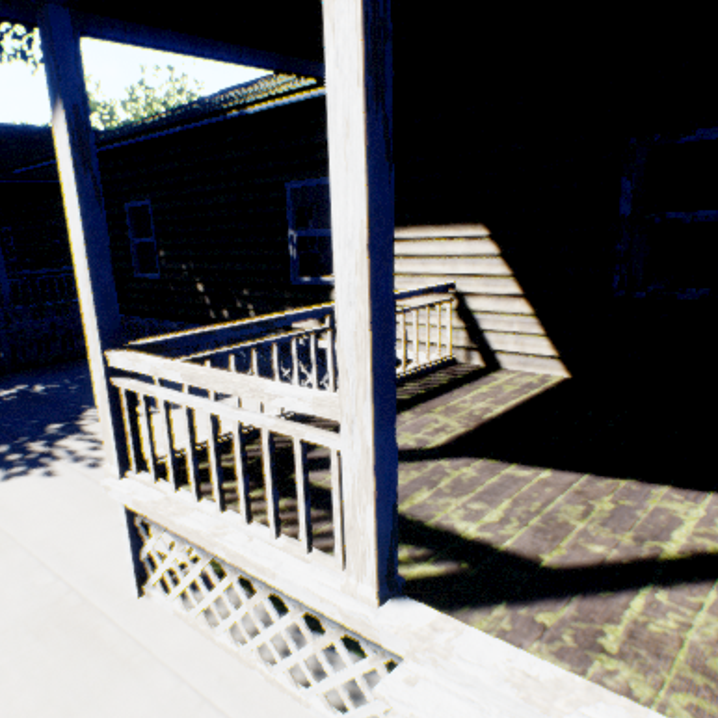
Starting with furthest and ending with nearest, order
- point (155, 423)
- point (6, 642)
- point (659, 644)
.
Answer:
point (155, 423) > point (6, 642) > point (659, 644)

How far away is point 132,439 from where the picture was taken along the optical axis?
4335 millimetres

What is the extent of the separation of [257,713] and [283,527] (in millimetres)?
1135

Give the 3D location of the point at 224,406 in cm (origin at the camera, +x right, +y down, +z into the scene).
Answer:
(-82, 29, 352)

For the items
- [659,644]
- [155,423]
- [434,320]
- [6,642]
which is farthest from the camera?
[155,423]

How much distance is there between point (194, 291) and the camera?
11709mm

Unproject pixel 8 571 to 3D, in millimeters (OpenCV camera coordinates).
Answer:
(-3193, 1941, 5037)

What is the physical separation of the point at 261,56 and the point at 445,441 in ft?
13.1

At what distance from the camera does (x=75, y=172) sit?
13.0 ft

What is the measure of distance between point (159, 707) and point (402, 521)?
1.95 metres

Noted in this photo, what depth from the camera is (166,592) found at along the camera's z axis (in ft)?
15.5

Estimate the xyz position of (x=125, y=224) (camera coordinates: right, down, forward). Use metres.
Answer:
(-5.15, -2.92, 12.85)

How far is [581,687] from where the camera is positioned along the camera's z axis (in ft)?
7.76

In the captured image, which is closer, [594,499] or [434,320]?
[594,499]

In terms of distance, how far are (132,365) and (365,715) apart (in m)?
2.66

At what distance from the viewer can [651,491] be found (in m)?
4.25

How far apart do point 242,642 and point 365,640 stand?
1453 mm

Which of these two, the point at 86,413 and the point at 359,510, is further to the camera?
the point at 86,413

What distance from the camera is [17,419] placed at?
9.51m

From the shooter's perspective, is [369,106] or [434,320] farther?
[434,320]

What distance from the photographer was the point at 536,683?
93.7 inches

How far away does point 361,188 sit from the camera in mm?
2467

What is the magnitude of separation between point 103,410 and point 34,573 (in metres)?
1.92
